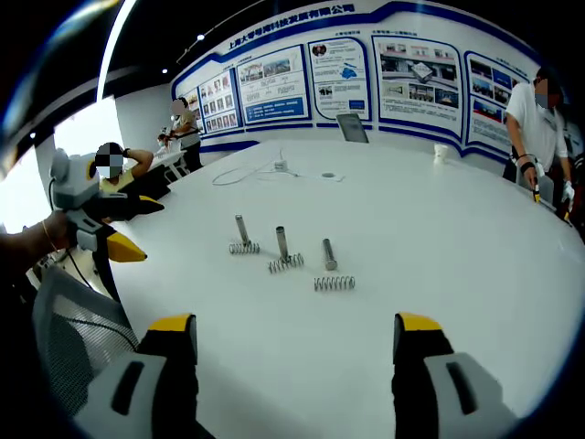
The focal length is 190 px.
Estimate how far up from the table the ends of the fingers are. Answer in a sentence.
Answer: The tool tip's height over the table is 8.2 centimeters.
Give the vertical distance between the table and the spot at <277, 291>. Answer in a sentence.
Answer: Measured up from the table, the spot at <277, 291> is at 0.0 centimeters.
